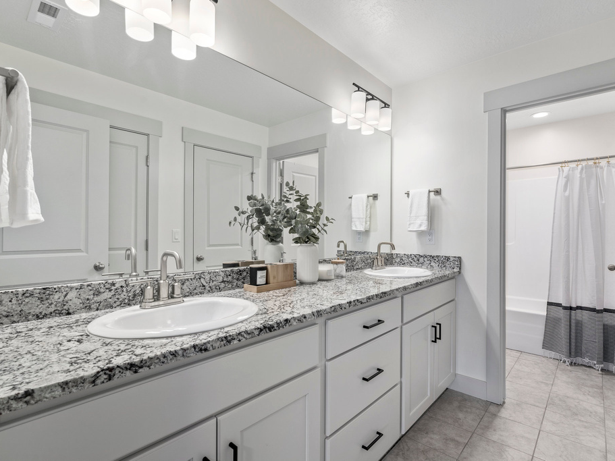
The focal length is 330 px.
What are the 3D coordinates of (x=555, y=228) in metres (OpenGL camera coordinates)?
(2.34, 0.02, -3.02)

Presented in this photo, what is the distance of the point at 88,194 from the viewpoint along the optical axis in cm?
112

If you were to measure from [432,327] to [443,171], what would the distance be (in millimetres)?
1154

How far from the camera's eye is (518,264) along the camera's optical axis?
3.53 m

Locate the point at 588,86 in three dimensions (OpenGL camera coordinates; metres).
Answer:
(1.63, 0.83, -1.85)

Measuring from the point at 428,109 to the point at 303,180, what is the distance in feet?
4.25

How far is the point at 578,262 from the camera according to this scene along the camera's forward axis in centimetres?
284

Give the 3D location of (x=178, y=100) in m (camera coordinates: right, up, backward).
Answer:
(-0.53, 0.54, -1.37)

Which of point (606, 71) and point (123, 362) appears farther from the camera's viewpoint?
point (606, 71)

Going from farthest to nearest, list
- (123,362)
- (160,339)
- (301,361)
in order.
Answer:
(301,361) → (160,339) → (123,362)

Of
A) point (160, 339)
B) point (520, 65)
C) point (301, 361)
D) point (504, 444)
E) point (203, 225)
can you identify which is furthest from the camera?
point (520, 65)

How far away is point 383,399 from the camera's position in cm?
152

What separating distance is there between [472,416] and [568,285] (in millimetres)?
1711

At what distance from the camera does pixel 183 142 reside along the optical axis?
1.38 m

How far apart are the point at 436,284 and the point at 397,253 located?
0.61 meters

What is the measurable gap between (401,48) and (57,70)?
193 cm

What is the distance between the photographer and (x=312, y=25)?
192 cm

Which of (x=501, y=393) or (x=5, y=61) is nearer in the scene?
(x=5, y=61)

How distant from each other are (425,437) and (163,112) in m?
2.07

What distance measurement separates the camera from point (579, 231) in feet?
9.39

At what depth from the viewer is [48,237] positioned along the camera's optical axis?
3.43 ft

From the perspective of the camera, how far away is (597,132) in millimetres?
3038

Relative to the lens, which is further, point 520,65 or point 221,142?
point 520,65
